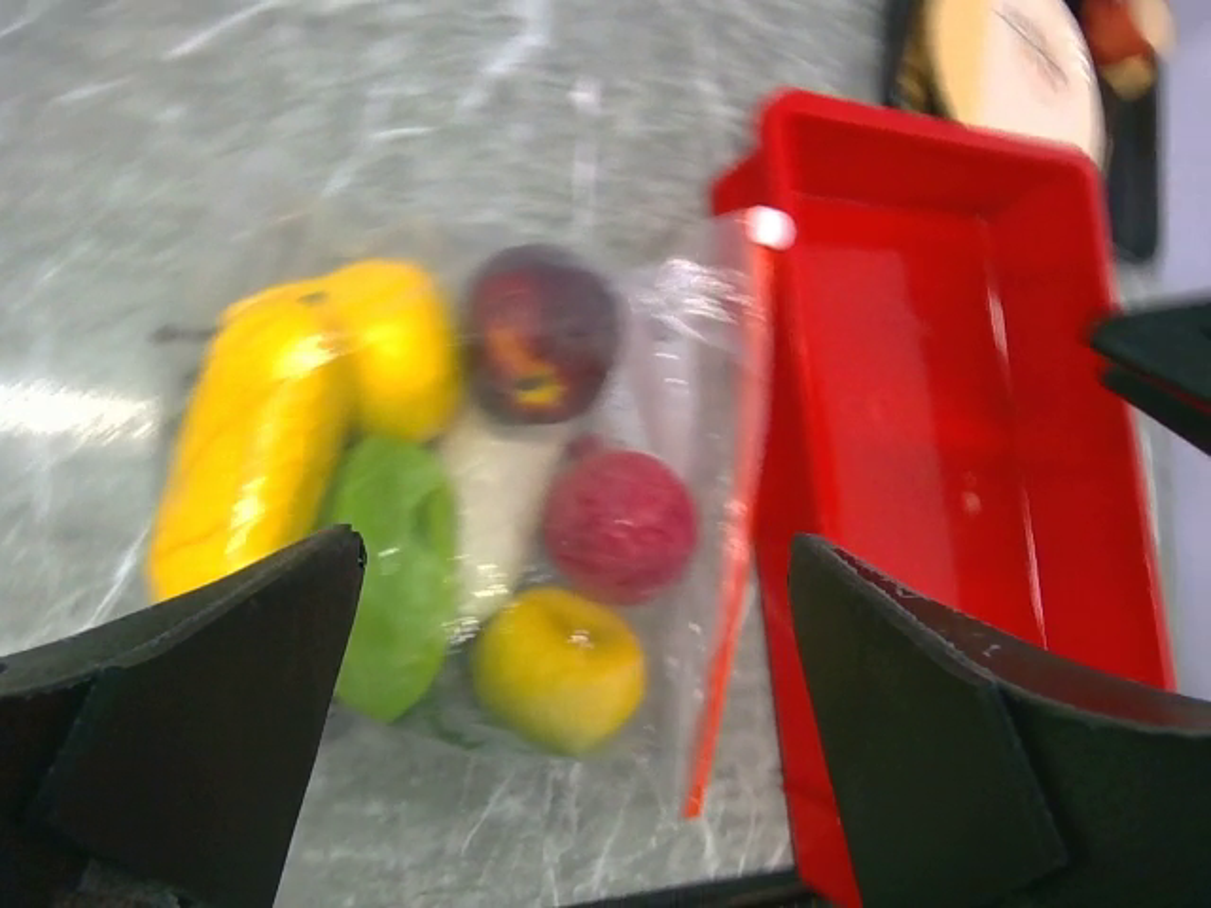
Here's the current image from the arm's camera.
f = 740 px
(1) Check whether the red fruit at (619, 521) measures more than 4 in from side to side. Write 1 for yes and 0 for no.
Solution: 0
(2) gripper aperture needed for the yellow fruit at (557, 661)?
Solution: About 2.7 in
